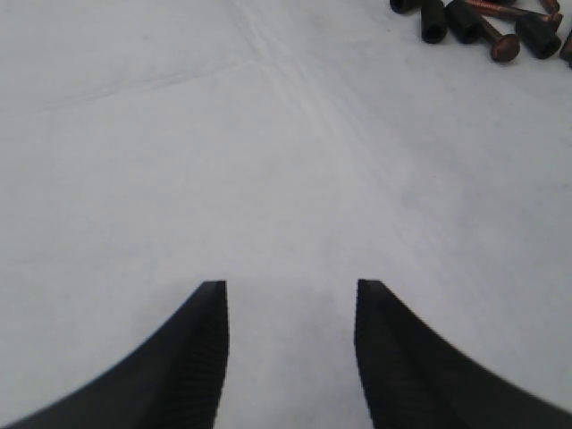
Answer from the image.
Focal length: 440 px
The spot at pixel (129, 316) has a depth from the camera of 20.1 centimetres.
The estimated distance from the spot at pixel (7, 150) to the spot at pixel (100, 194) is 6.7 centimetres.
The camera sees the spot at pixel (220, 283) at a depth of 11.4 centimetres.
